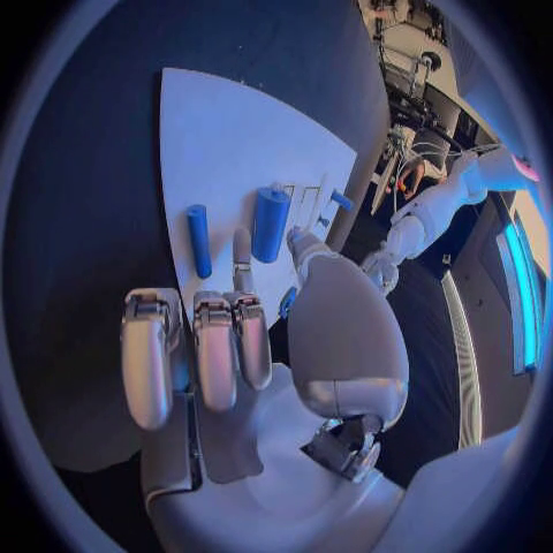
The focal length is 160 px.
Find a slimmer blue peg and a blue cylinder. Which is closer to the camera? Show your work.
Slimmer blue peg: at (199, 240), depth ≈ 10.7 cm
Blue cylinder: at (271, 222), depth ≈ 14.5 cm
Comparison: 10.7 < 14.5
Closer: slimmer blue peg
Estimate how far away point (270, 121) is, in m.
0.113
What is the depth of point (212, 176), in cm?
10.4
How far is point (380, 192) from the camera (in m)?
1.276
